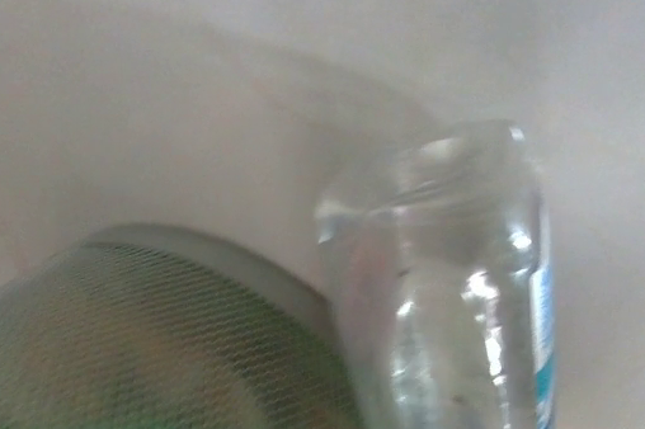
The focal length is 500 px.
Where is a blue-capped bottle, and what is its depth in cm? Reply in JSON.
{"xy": [434, 232], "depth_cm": 9.8}
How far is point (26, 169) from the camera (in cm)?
20.7
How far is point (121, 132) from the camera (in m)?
0.177
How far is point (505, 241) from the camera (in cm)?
10.0
